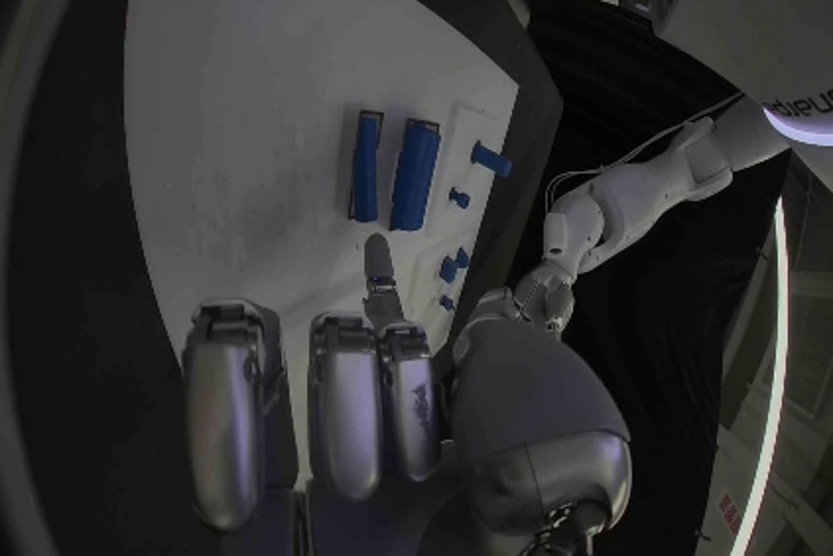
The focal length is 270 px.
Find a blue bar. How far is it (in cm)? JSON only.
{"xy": [422, 139], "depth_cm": 16.7}
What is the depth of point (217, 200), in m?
0.094
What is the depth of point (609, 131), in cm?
105.7
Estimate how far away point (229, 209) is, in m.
0.101
